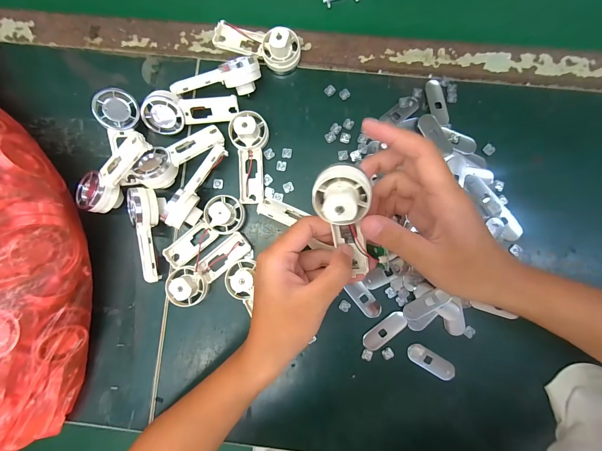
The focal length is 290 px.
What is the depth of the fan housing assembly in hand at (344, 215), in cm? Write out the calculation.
Endpoints: (354, 166), (354, 274)
Real span ≈ 8.1 cm
Span in the image = 274 − 166 = 108 px
Distance from the camera = focal length × real span ÷ span in the image = 290 × 8.1 ÷ 108 = 21.8 cm
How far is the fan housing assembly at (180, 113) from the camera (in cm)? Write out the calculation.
Endpoints: (140, 107), (236, 113)
Real span ≈ 9.8 cm
Span in the image = √((236 − 140)² + (113 − 107)²) = 96 px
Distance from the camera = focal length × real span ÷ span in the image = 290 × 9.8 ÷ 96 = 29.6 cm
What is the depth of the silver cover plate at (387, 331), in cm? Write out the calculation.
Endpoints: (364, 347), (404, 316)
Real span ≈ 5.1 cm
Span in the image = √((404 − 364)² + (347 − 316)²) = 51 px
Distance from the camera = focal length × real span ÷ span in the image = 290 × 5.1 ÷ 51 = 29.0 cm
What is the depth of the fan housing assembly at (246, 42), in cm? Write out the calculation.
Endpoints: (217, 23), (300, 58)
Real span ≈ 9.3 cm
Span in the image = √((300 − 217)² + (58 − 23)²) = 90 px
Distance from the camera = focal length × real span ÷ span in the image = 290 × 9.3 ÷ 90 = 30.0 cm
